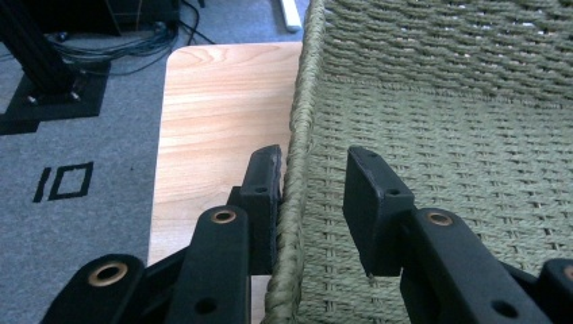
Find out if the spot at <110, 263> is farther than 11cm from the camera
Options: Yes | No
No

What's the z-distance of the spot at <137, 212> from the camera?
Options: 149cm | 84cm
84cm

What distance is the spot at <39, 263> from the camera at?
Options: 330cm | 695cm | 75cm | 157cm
75cm

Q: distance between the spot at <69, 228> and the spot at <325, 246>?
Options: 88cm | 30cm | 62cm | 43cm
88cm

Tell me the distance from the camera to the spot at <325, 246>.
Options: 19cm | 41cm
19cm

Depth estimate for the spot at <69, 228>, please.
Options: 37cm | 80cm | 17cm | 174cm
80cm

